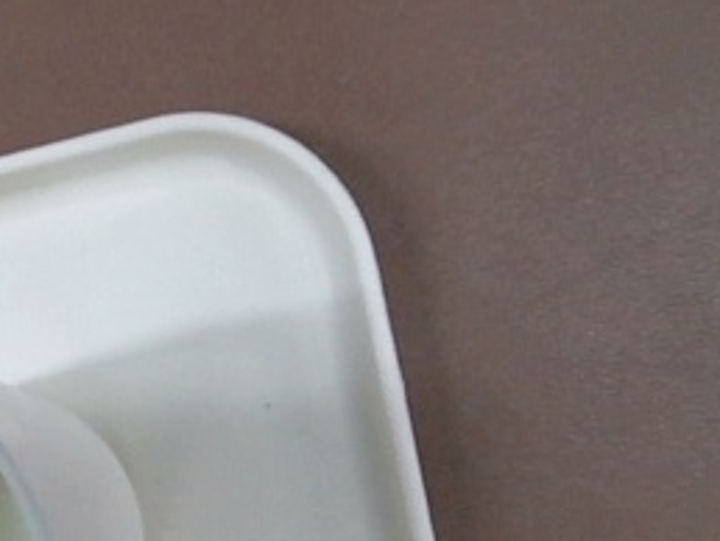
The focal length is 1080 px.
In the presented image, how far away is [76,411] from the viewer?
0.200 metres

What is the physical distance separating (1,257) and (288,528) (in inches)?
2.98

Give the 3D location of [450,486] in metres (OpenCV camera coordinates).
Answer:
(0.016, 0.039, 0.199)

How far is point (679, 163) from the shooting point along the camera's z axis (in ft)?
0.670

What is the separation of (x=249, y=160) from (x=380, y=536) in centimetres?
7.2

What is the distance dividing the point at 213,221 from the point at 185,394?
33 mm

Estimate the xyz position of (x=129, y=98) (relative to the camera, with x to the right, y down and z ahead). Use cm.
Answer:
(-4.5, -3.4, 20.9)

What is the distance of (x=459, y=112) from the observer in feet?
0.677

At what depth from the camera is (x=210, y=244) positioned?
7.93 inches

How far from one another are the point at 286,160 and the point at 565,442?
71mm

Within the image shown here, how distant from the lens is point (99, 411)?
20.0cm

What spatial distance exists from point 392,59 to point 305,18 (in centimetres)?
1.8

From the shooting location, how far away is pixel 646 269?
0.664 feet

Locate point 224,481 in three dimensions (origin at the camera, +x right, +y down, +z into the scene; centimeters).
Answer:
(-2.5, 3.9, 19.7)

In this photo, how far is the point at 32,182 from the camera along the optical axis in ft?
0.663

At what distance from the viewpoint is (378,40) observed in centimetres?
20.8

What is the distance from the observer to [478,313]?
0.664 ft

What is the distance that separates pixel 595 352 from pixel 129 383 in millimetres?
84
